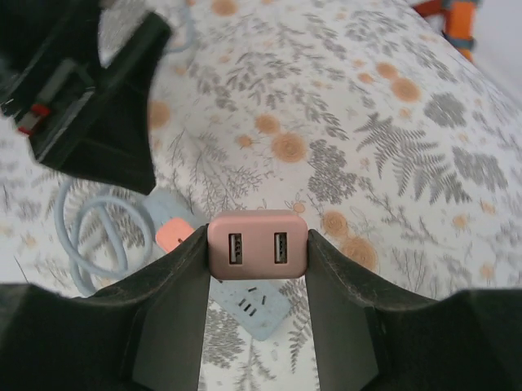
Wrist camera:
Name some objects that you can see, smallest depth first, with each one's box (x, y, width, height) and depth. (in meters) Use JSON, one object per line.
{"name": "orange plastic object", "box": [156, 217, 38, 36], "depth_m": 0.255}
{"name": "gray power strip", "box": [141, 189, 150, 151], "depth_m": 0.283}
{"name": "orange plastic object", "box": [445, 1, 31, 61], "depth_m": 0.492}

